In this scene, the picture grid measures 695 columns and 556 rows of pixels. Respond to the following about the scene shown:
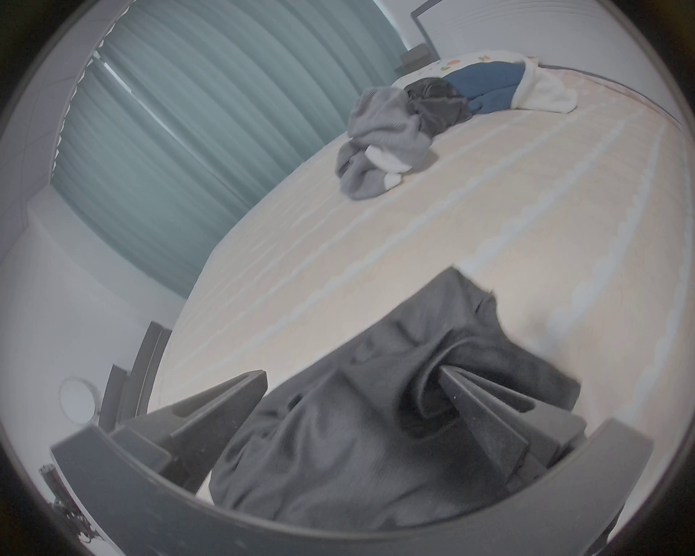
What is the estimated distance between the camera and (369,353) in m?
0.12

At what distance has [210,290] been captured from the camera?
56.0 centimetres

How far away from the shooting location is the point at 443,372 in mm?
82

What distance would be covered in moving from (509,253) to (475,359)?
0.286 feet

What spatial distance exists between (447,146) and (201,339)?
25.60 inches

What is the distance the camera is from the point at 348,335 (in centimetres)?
16.1

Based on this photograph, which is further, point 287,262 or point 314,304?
point 287,262

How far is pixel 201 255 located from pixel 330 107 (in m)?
1.76

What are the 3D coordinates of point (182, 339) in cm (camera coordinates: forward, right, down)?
(50.4, -57.3, 21.1)

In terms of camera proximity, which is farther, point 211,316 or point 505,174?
point 211,316

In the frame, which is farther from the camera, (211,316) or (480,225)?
(211,316)

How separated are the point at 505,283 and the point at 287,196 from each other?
68.1 cm

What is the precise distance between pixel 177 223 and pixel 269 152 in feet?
3.60

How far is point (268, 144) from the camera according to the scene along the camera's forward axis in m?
1.10

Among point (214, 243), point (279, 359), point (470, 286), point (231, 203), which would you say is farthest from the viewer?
point (214, 243)

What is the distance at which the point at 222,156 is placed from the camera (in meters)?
1.08

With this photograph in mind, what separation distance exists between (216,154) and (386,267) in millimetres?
1609

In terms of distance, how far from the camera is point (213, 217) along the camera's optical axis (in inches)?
54.58

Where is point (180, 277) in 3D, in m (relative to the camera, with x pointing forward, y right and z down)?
(1.746, -1.957, -0.014)

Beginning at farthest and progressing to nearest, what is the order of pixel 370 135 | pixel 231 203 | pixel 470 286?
pixel 231 203
pixel 370 135
pixel 470 286

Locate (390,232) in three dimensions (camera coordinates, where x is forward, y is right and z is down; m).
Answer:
(0.202, 0.048, -0.051)

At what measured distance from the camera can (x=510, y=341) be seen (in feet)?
0.28

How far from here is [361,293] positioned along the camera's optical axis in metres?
0.18
